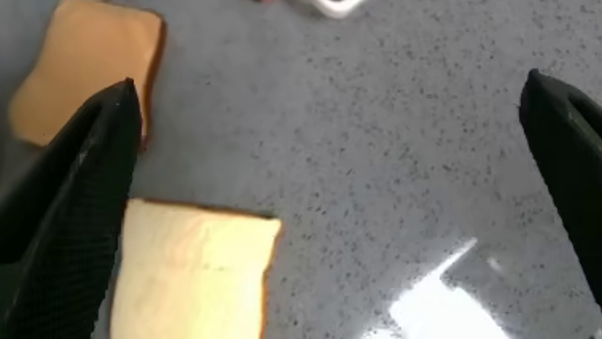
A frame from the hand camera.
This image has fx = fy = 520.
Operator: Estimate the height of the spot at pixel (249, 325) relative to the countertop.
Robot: 2.0 centimetres
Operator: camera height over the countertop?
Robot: 38.2 centimetres
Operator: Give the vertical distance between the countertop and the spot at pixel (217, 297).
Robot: 2.0 centimetres
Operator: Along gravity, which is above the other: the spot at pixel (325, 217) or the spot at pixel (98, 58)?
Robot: the spot at pixel (98, 58)
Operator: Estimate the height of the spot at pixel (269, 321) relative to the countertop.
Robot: 0.0 centimetres
